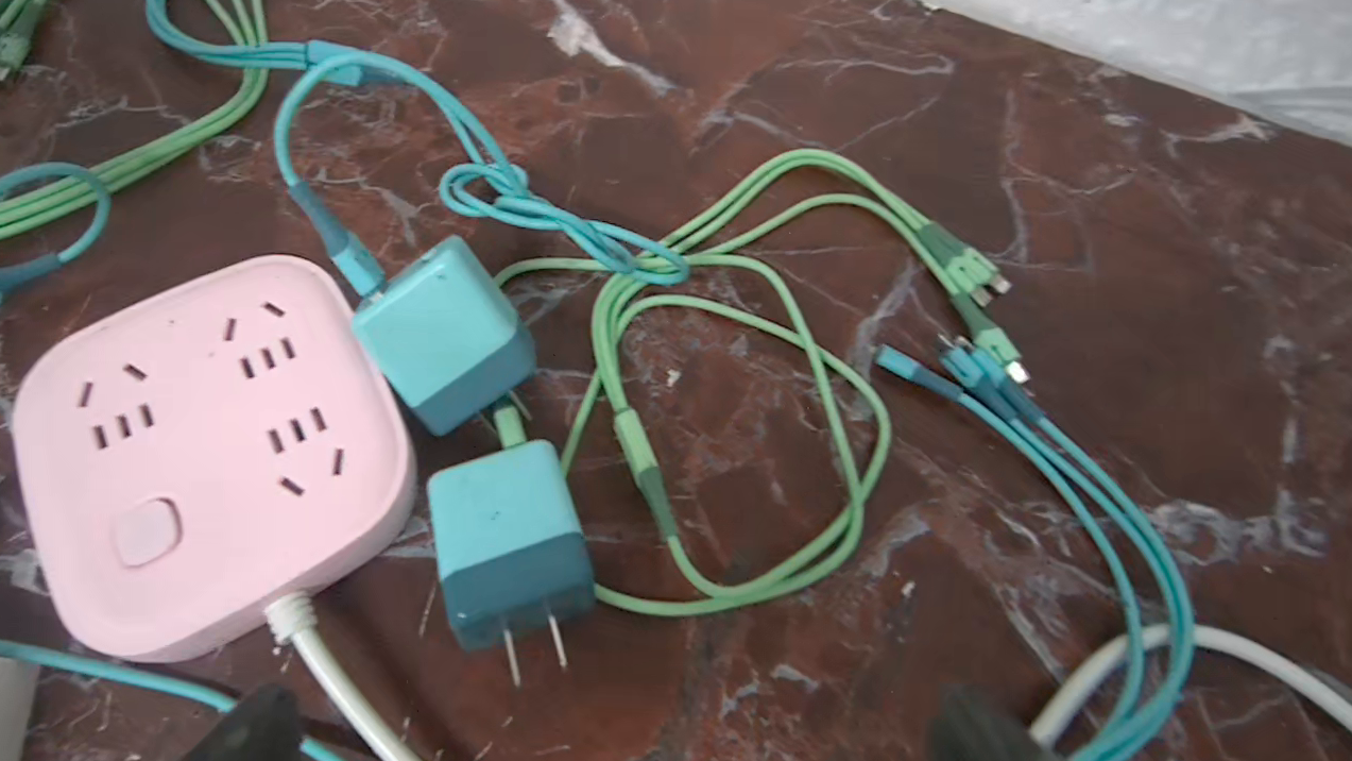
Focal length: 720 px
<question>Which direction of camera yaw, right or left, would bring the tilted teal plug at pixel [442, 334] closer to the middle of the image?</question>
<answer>left</answer>
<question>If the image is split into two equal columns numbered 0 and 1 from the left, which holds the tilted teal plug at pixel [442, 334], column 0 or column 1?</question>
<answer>column 0</answer>
